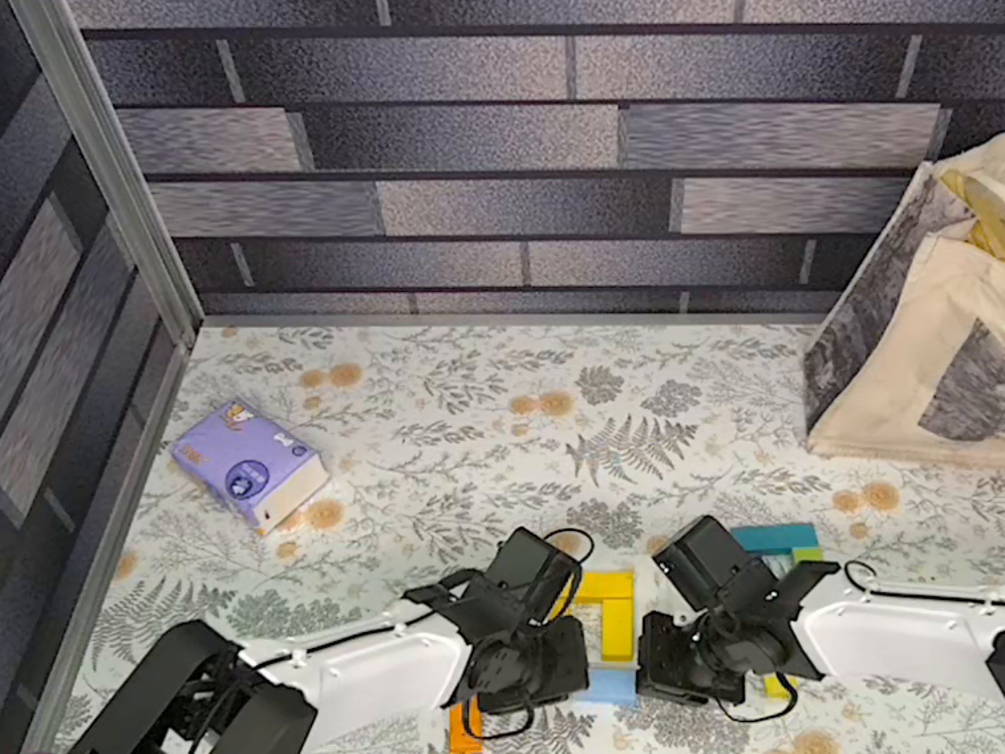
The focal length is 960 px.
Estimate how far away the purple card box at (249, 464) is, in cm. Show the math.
Edge pixels: (215, 498), (283, 429)
Physical span ≈ 10.0 cm
Span in pixels = √((283 − 215)² + (498 − 429)²) = 97 px
Depth = focal length × physical span ÷ span in pixels = 960 × 10.0 ÷ 97 = 99.0 cm
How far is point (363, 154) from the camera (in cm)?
108.4
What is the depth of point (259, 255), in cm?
120.3
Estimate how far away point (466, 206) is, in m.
1.144
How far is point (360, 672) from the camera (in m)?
0.555
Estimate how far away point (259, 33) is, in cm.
97.2
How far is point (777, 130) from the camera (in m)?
1.077
